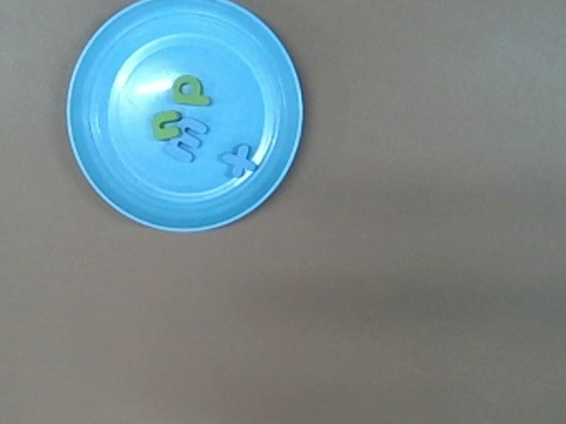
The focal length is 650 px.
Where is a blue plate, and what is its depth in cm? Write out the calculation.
Position in the image: (124, 162)
Endpoints: (67, 112), (303, 112)
Span in the image = 303 − 67 = 236 px
True span ≈ 20.1 cm
Distance from the camera = focal length × true span / span in the image = 650 × 20.1 / 236 = 55.4 cm
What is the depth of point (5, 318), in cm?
61.5
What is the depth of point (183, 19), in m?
0.539
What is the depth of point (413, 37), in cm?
54.9
